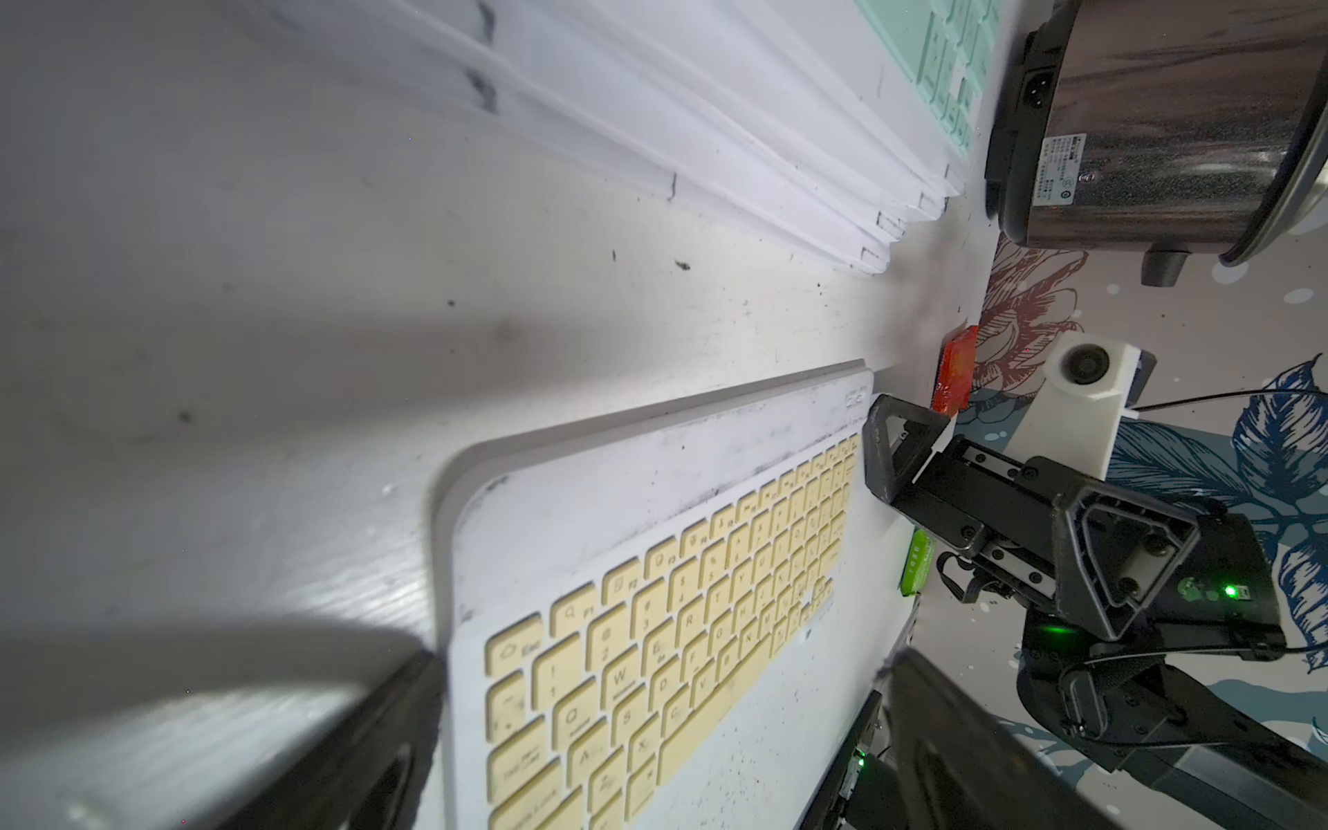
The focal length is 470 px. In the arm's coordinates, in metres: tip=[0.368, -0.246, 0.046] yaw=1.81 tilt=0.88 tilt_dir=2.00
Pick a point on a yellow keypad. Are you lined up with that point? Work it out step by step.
Yellow keypad: pixel (620, 672)
Where the gripper would land if lowered vertically: (558, 593)
Error right in the image ≈ 0.018 m
Error up in the image ≈ -0.038 m
Image right, in the arm's axes = (cos(yaw), sin(yaw)) = (cos(1.81), sin(1.81)) = (-0.237, 0.972)
Image up, in the arm's axes = (-sin(yaw), cos(yaw)) = (-0.972, -0.237)
Move = error right × image right + error up × image up = 0.018 × (-0.237, 0.972) + (-0.038) × (-0.972, -0.237) = (0.033, 0.027) m
Goal = tip + move = (0.368, -0.246) + (0.033, 0.027) = (0.401, -0.219) m
Length of the move = √(0.033² + 0.027²) = 0.043 m
Lined up (within 0.02 m)? 0.043 ≥ 0.02, so no
